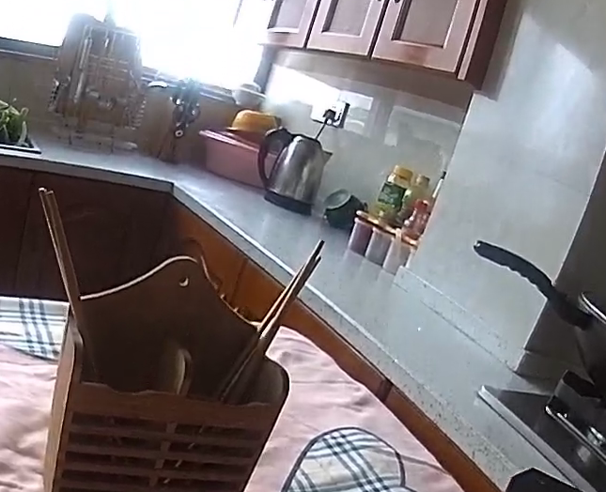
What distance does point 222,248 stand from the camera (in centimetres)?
123.4

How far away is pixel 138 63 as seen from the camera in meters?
1.75

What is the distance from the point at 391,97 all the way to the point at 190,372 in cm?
151.0

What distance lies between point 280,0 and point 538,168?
1092 mm

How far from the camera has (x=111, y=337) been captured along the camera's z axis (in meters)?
0.38

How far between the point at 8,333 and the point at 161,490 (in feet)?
0.99

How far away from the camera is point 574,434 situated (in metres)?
0.75

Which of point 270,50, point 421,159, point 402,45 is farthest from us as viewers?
point 270,50

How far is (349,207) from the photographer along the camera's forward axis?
1.65m

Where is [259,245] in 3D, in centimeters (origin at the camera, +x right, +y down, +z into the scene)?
(-8.2, -0.1, 111.8)

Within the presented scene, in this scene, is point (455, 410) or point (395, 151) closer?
point (455, 410)

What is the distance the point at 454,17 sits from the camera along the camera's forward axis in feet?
3.79

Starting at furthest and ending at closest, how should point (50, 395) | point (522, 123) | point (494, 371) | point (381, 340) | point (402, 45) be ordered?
1. point (402, 45)
2. point (522, 123)
3. point (494, 371)
4. point (381, 340)
5. point (50, 395)

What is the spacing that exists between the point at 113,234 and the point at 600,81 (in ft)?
3.91

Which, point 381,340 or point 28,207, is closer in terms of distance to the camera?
point 381,340

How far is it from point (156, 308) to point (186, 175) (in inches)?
53.80

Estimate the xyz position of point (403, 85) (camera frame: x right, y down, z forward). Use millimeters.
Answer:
(302, -470, 1634)

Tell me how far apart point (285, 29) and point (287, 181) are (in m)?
0.48

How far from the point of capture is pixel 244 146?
6.056 ft

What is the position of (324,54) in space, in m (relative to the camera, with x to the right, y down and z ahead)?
(0.081, -0.550, 1.610)

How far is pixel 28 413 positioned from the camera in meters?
0.44

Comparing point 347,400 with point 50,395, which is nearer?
point 50,395

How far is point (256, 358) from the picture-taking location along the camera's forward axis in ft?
1.35
